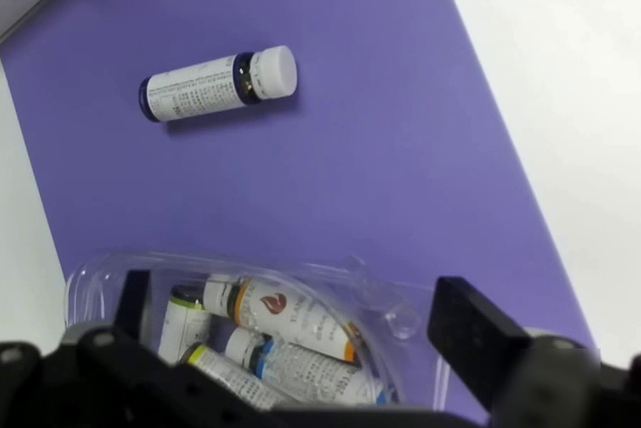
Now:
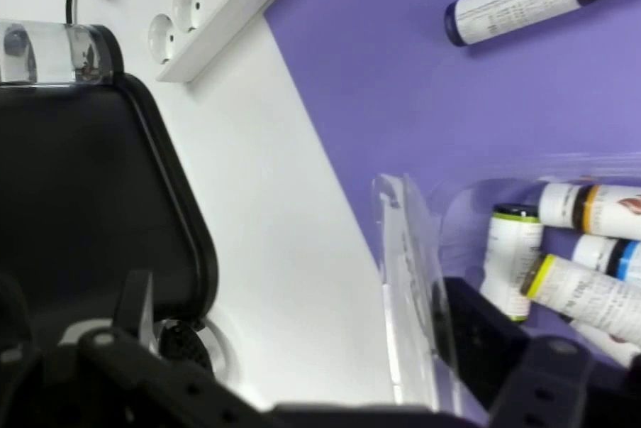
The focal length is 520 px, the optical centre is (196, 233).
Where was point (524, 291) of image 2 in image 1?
hidden
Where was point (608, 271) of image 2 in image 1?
[250, 367]
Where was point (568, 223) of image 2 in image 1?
[225, 313]
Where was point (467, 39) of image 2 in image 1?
[158, 116]
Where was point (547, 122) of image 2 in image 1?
[224, 210]
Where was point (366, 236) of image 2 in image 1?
[74, 301]
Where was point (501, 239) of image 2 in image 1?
[172, 323]
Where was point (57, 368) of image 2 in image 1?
on the gripper
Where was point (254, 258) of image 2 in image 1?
out of view
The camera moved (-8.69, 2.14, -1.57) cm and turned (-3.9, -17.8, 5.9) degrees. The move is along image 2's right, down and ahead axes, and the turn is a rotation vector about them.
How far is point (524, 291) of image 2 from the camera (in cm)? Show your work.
Match in image 1: hidden, so can't triangulate
Estimated depth ≈ 25.0 cm
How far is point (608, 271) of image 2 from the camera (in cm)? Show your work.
Match in image 1: (250, 367)
Lens distortion: small
With the camera's turn undone = (250, 367) rotated by (3.9, 17.8, -5.9) degrees = (435, 324)
Shift in x = 435 − 608 = -173 px
Pixels from centre = 435 − 196 = 239 px
Depth = (focal length × move right − pixels from centre × move ahead) ÷ shift = (520 × (-8.69) − 239 × (-1.57)) ÷ (-173) = (-4518.8 − (-375.23)) ÷ (-173) = -4143.57 ÷ (-173) = 24.0 cm
